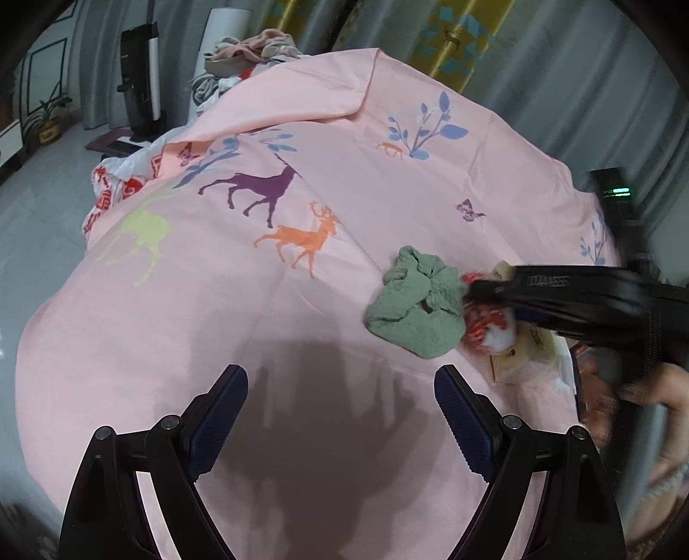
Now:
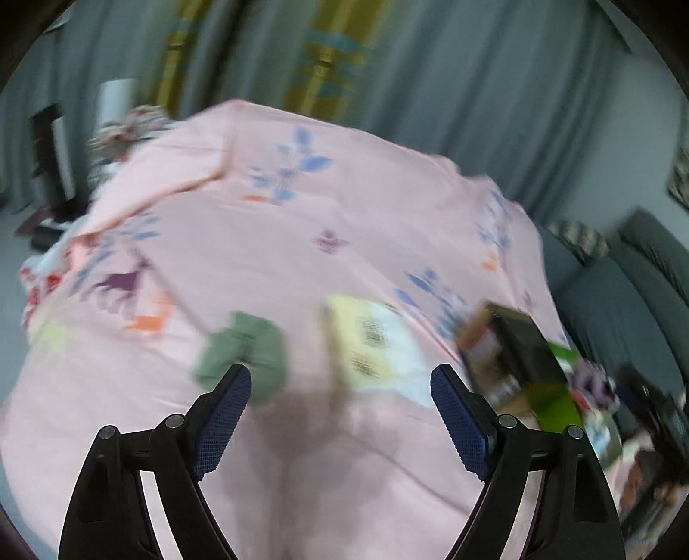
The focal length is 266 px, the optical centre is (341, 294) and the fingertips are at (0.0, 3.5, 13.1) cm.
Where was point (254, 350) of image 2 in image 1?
[432, 292]
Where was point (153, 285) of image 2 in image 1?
[302, 196]
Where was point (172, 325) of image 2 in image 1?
[336, 245]
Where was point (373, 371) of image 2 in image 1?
[540, 341]
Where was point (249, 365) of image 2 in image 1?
[428, 309]
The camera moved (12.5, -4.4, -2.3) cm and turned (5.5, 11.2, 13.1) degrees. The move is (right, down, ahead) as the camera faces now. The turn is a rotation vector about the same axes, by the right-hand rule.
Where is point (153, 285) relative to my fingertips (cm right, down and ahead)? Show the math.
In image 1: (302, 196)
Lens distortion: too large to triangulate
Depth by eye: about 25.0 cm
Right of the camera: about -21.7 cm
Down from the camera: about -1.0 cm
Offset = (right, down, depth) - fingertips = (-21.7, -1.0, 25.0) - (0.0, 3.5, 13.1) = (-21.7, -4.5, 11.9) cm
Between the fingers? no
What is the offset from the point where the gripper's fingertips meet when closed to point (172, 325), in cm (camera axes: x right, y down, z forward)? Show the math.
In image 1: (336, 245)
Lens distortion: too large to triangulate
Depth by eye: about 23.9 cm
Right of the camera: about -17.8 cm
Down from the camera: about 3.2 cm
Offset = (right, down, depth) - fingertips = (-17.8, 3.2, 23.9) - (0.0, 3.5, 13.1) = (-17.8, -0.3, 10.8) cm
Between the fingers? no
